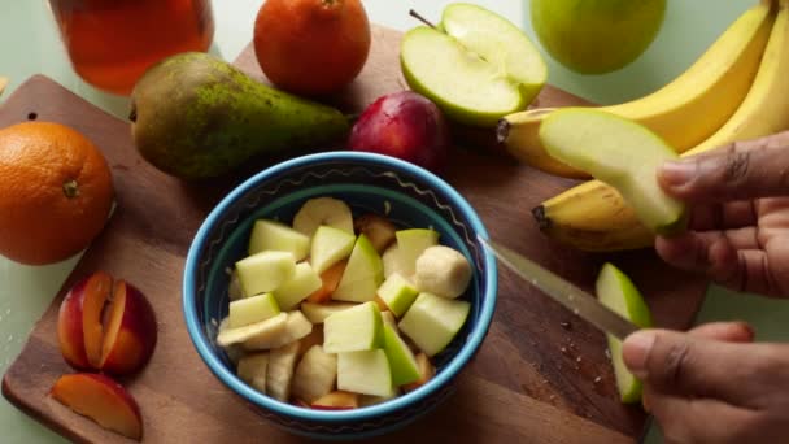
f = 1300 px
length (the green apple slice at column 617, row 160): 75 millimetres
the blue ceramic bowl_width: 149 millimetres
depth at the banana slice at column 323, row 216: 648 millimetres
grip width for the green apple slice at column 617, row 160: 31 millimetres
